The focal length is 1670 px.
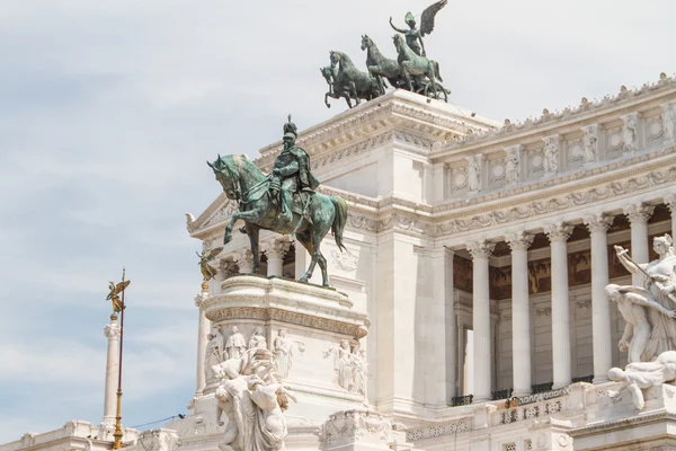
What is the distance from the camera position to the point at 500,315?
74.5 m

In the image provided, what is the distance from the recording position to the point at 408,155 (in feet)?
236

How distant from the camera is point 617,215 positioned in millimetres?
67188

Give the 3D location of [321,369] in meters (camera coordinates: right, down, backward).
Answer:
(-0.41, 3.64, -42.19)

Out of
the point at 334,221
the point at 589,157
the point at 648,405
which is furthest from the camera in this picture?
the point at 589,157

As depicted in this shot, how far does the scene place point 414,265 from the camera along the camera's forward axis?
7069 centimetres

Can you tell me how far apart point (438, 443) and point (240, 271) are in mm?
24017

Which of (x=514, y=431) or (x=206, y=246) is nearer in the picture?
(x=514, y=431)

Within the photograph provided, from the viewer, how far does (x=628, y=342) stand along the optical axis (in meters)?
28.0

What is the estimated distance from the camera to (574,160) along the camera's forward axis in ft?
222

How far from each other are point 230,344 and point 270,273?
96.1 ft

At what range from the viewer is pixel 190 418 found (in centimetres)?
4144

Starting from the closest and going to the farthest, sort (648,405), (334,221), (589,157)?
(648,405), (334,221), (589,157)

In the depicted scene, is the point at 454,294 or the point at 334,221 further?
the point at 454,294

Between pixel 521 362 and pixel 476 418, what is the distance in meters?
15.4

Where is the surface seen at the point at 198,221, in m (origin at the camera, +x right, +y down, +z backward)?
(-6.47, -0.18, -77.38)

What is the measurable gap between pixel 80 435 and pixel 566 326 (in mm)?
21595

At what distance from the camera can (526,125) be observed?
69.1 metres

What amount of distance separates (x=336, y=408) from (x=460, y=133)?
33.9 metres

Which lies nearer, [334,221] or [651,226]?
[334,221]

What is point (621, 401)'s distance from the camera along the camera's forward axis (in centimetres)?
2611

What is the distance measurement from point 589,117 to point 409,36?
530 inches

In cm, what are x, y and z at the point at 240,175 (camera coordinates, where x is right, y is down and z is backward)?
(-260, -134, -4434)
